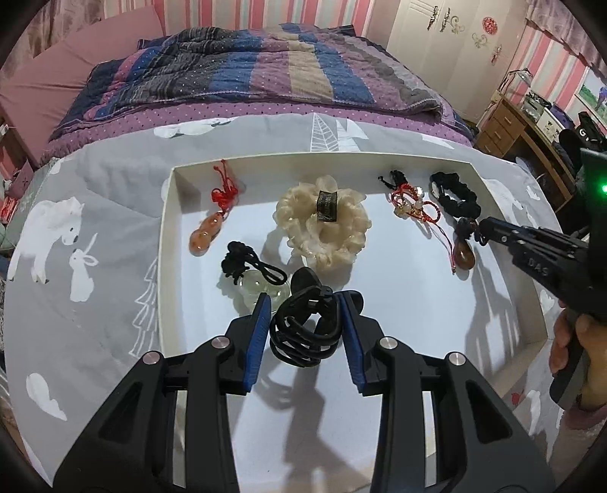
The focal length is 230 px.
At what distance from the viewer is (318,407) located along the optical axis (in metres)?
0.124

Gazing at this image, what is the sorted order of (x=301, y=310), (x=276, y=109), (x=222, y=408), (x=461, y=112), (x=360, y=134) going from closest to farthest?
(x=222, y=408), (x=301, y=310), (x=360, y=134), (x=276, y=109), (x=461, y=112)

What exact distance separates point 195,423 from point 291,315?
0.077m

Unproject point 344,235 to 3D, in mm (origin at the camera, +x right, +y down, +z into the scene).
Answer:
(30, -5, 167)

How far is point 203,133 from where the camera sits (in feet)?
0.741

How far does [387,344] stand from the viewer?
72mm

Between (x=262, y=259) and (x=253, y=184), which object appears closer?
(x=262, y=259)

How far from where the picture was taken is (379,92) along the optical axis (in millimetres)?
803

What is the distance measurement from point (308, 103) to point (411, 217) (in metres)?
0.752

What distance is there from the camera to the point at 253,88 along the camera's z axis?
72.8 cm

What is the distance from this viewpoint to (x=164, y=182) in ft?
0.612

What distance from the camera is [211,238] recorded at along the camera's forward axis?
16.9 cm

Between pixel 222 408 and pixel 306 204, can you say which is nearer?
pixel 222 408

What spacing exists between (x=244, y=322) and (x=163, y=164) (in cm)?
19.4

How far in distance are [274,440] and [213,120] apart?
0.317 meters

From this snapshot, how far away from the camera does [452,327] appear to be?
162 millimetres

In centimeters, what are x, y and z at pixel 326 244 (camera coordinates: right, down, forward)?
(1.7, 0.1, 16.7)

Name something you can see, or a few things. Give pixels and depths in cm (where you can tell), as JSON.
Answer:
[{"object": "cream scrunchie", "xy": [323, 224], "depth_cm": 17.2}, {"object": "black coil", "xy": [305, 330], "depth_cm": 10.5}, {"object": "white tray", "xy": [167, 212], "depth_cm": 14.2}, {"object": "orange pendant", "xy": [207, 235], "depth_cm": 16.6}, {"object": "black scrunchie", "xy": [457, 197], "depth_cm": 23.2}, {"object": "clear pendant", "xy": [261, 287]}]
